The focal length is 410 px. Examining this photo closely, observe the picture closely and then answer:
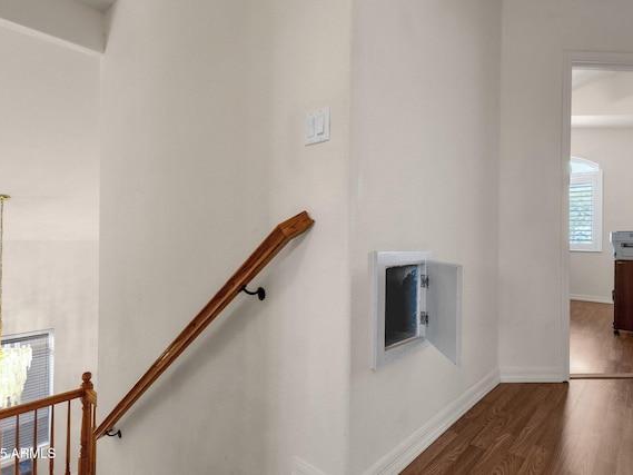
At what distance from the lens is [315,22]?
1.45 meters

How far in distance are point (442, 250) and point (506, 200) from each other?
0.93 m

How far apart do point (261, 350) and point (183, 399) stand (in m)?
0.74

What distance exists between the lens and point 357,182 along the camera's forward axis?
135 cm

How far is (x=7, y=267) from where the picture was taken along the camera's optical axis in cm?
462

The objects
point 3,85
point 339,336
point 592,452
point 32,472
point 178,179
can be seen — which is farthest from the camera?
point 32,472

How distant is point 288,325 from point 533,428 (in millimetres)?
1274

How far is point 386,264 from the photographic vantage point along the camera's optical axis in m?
1.43

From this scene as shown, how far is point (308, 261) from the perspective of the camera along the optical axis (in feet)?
4.77

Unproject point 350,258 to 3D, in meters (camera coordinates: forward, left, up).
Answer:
(1.33, -0.11, -0.07)

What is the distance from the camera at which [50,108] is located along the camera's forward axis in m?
3.34

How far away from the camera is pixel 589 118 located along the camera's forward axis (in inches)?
203

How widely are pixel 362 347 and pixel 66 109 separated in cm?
330

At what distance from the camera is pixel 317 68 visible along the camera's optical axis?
1430 mm

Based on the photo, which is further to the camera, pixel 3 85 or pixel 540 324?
pixel 3 85

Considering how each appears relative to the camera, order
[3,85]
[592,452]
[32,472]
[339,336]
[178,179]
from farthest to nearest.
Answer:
[32,472] > [3,85] > [178,179] > [592,452] > [339,336]

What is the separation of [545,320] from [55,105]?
3924 mm

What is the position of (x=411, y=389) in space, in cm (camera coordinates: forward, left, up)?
(164, -38, -62)

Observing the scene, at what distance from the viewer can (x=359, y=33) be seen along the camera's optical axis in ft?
4.43

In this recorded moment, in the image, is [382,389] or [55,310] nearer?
[382,389]

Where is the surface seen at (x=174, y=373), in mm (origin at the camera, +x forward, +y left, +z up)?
(2172, 746, -713)

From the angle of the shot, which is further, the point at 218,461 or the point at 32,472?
the point at 32,472

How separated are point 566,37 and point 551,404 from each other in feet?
7.24
